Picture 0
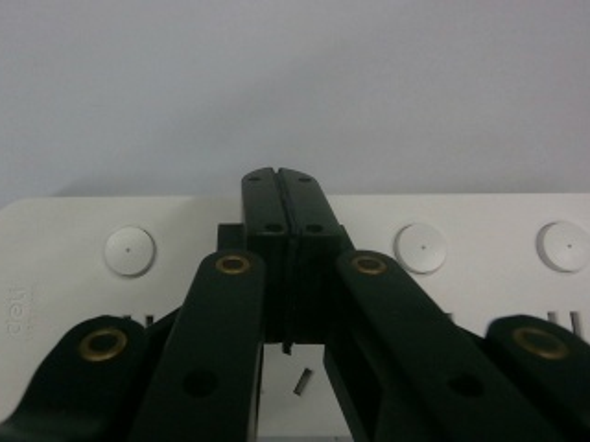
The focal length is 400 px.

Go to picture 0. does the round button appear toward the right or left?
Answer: left
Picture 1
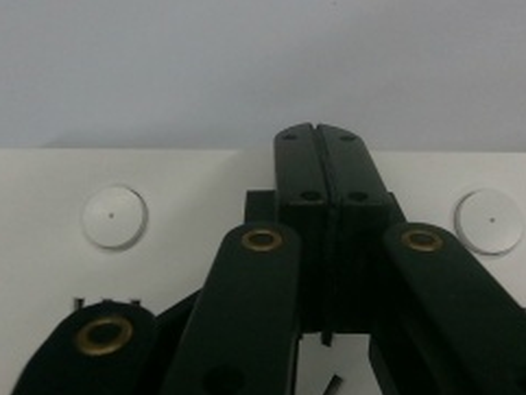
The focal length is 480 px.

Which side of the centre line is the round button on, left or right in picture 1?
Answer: right
